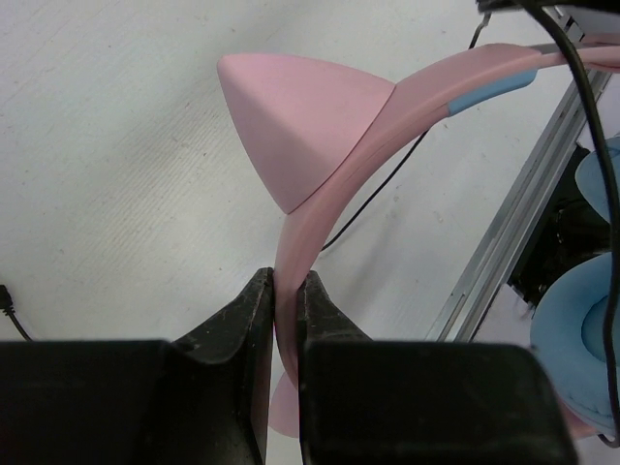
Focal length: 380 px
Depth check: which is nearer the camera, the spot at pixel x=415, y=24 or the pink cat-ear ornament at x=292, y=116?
The pink cat-ear ornament at x=292, y=116.
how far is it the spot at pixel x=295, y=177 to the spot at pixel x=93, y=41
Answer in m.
0.260 metres.
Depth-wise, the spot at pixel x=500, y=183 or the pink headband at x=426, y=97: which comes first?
The pink headband at x=426, y=97.
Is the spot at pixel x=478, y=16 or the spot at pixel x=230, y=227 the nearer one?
The spot at pixel x=230, y=227.
